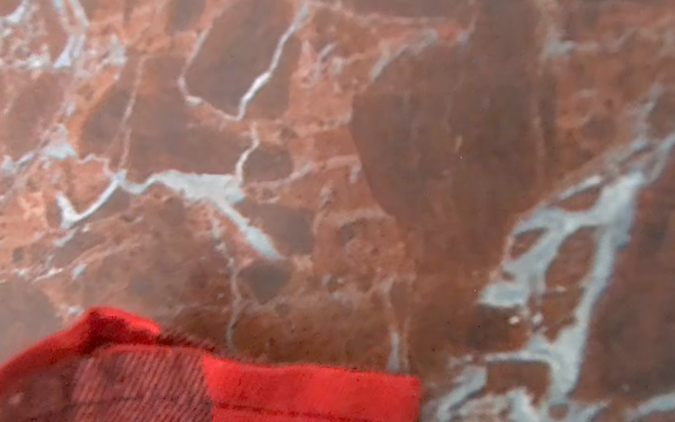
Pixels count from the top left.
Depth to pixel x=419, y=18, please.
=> 92 mm
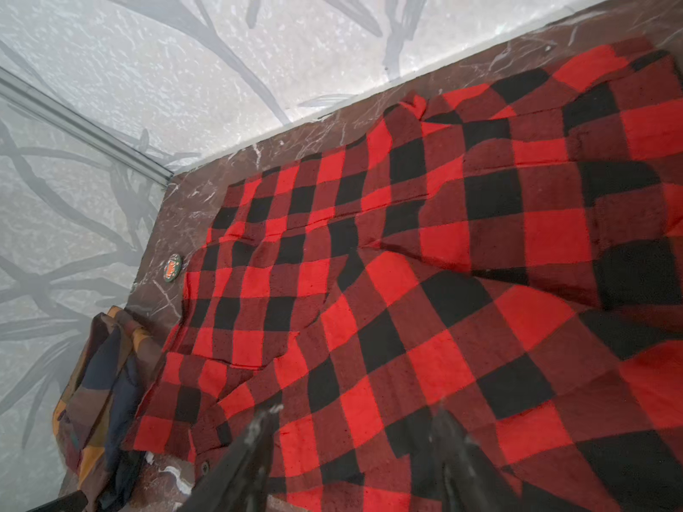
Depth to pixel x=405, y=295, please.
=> 245 mm
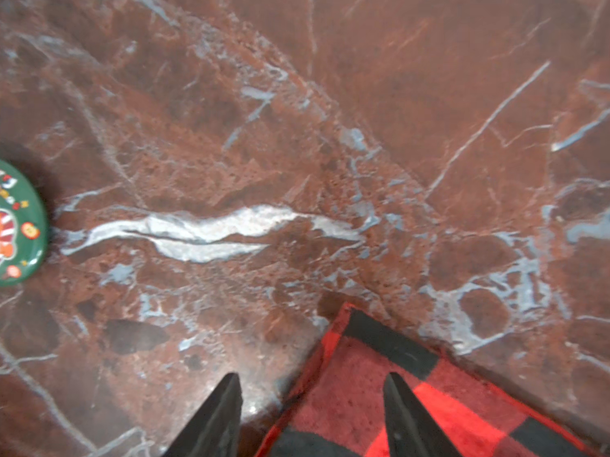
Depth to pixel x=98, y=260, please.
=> 117 mm
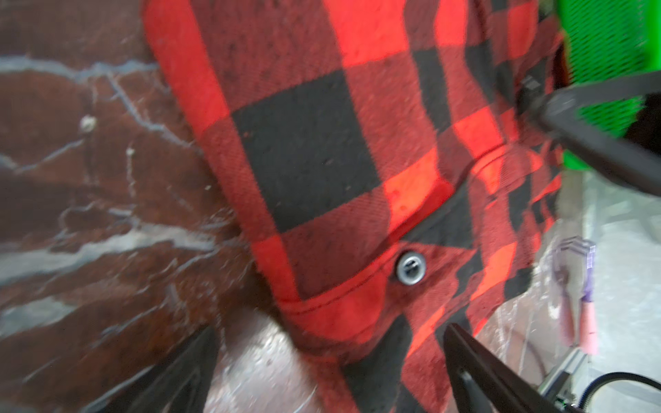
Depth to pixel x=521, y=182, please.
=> 156 mm
